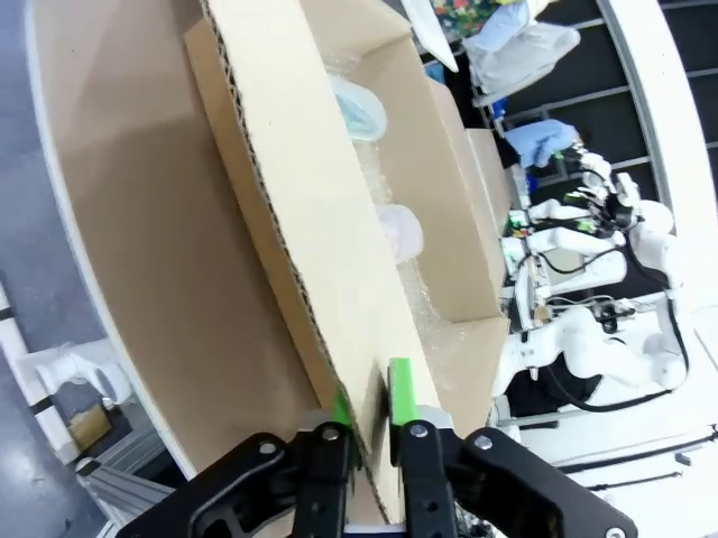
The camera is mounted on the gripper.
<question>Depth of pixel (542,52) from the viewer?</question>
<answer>2507 millimetres</answer>
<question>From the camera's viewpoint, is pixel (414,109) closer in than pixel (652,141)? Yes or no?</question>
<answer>yes</answer>
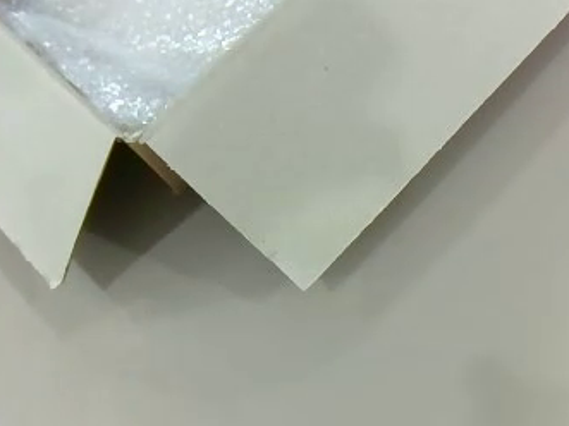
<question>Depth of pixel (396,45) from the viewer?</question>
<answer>362 millimetres</answer>
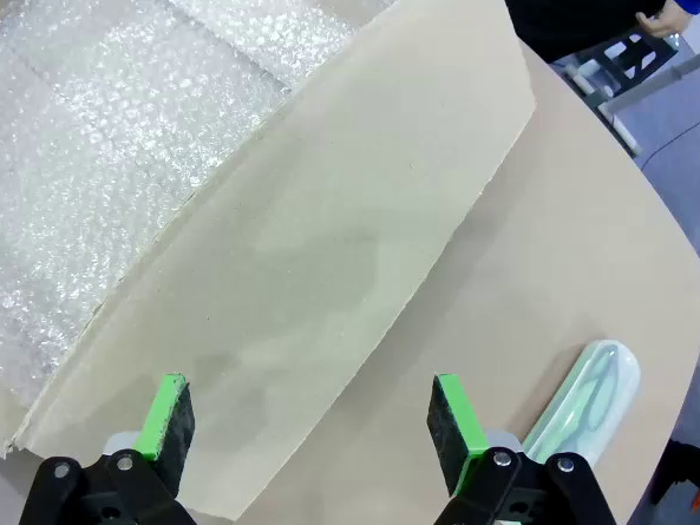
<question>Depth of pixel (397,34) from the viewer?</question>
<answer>176 millimetres</answer>
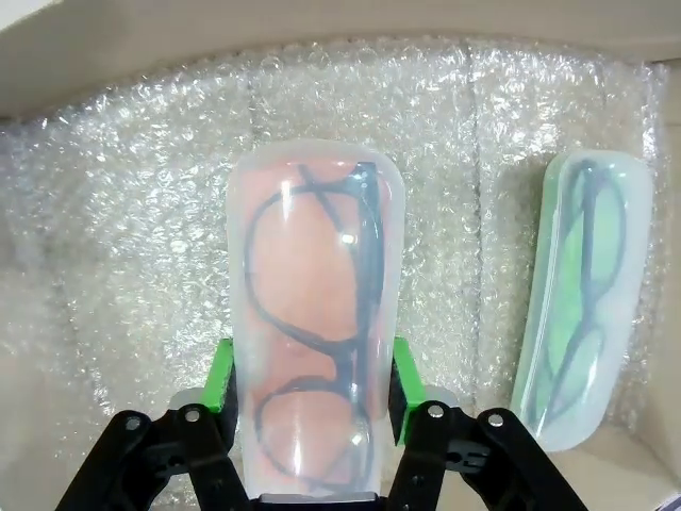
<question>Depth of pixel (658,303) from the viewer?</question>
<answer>176 millimetres</answer>
